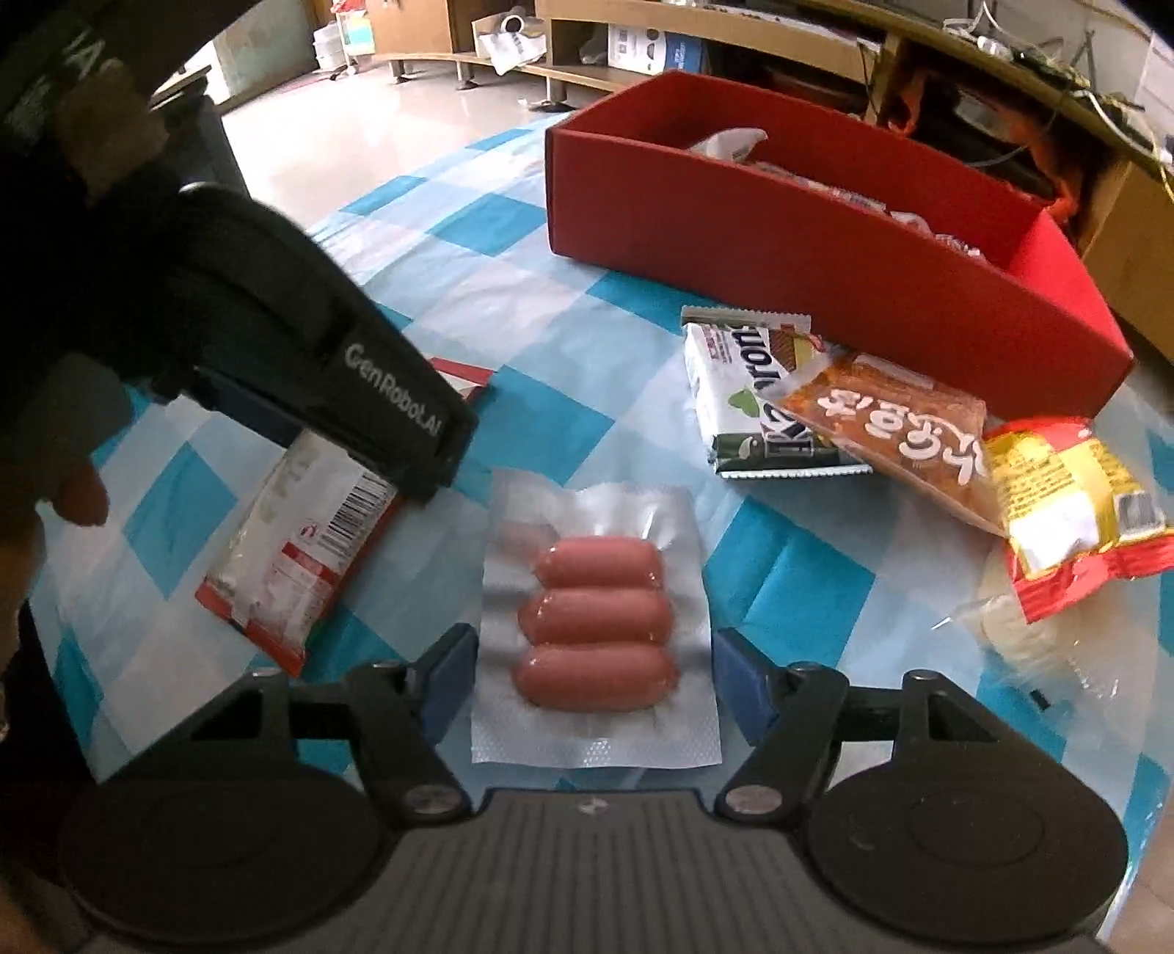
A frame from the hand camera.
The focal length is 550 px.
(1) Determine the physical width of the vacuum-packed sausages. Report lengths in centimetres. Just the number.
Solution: 1.5
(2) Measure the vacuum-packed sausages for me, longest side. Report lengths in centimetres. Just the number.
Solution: 4.1
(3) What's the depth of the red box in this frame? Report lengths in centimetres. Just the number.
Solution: 19.1
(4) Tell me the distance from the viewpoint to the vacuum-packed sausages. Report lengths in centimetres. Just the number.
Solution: 14.1
